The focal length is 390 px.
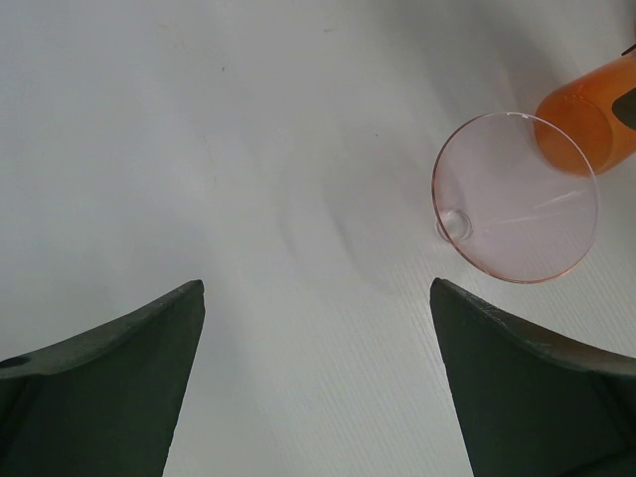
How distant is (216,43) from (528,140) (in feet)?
0.99

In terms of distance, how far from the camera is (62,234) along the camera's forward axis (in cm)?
30.5

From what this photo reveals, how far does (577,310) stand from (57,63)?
501 millimetres

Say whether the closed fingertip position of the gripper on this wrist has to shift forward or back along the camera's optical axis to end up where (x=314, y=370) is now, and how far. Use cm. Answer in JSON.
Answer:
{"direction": "forward", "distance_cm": 15.7}

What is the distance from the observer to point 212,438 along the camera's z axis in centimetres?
29.0

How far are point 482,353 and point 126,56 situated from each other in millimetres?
371

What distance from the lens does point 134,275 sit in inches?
12.02

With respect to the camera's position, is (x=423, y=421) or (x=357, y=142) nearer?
(x=423, y=421)

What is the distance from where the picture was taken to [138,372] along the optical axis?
0.10 meters

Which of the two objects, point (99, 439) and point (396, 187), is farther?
point (396, 187)

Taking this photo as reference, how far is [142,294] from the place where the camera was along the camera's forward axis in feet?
0.99

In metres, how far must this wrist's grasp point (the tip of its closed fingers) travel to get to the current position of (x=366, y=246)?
0.18

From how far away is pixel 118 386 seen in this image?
8.7 cm

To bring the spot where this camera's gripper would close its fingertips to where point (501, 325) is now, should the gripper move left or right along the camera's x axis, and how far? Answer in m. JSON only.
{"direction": "right", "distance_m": 0.048}

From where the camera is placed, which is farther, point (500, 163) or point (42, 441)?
point (500, 163)

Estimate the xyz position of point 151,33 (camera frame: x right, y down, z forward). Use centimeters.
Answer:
(-15.2, -18.6, 34.4)

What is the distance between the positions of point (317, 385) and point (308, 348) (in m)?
0.03

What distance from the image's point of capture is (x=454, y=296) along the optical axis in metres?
0.13

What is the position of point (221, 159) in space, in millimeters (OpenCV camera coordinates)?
(-85, -70, 329)

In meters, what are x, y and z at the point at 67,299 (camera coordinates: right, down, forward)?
(-0.196, 0.045, 0.297)

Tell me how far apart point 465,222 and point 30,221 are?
360 mm

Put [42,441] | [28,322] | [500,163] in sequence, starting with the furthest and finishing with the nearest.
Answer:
[500,163]
[28,322]
[42,441]

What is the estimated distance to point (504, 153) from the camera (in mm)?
359

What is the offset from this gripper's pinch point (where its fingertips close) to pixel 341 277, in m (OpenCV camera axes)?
(0.018, 0.012, 0.173)

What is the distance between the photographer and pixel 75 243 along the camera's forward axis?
1.000ft

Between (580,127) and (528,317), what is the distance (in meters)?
0.17

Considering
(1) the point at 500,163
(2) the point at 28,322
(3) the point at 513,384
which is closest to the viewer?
(3) the point at 513,384
